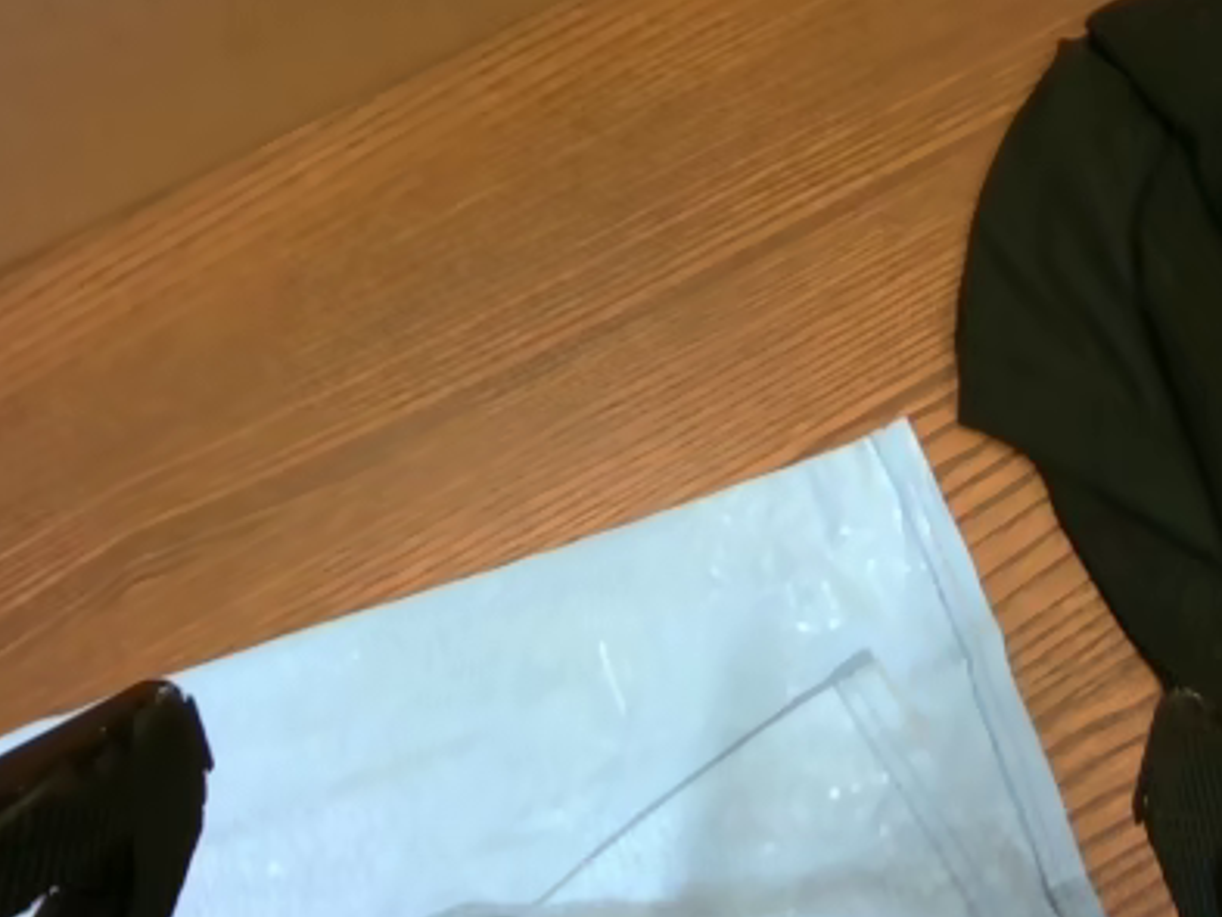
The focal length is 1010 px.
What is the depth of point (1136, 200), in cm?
39.4
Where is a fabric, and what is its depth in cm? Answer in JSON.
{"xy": [676, 728], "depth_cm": 33.6}
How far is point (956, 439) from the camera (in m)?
0.37
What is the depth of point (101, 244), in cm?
45.0
